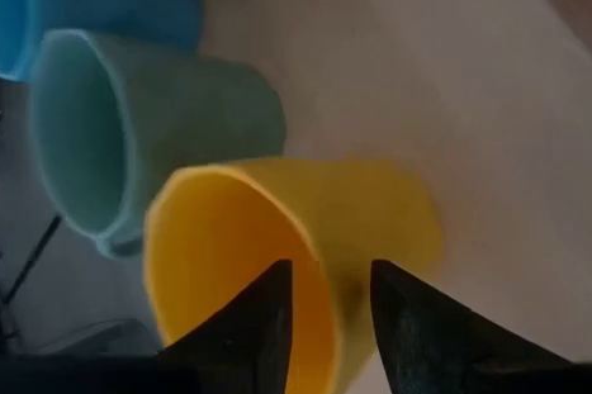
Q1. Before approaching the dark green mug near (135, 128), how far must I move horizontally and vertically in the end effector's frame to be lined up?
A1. left: 2.8 in and up: 1.3 in

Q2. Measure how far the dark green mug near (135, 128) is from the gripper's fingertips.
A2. 3.7 in

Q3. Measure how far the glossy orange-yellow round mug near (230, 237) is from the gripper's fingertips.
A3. 2.6 in

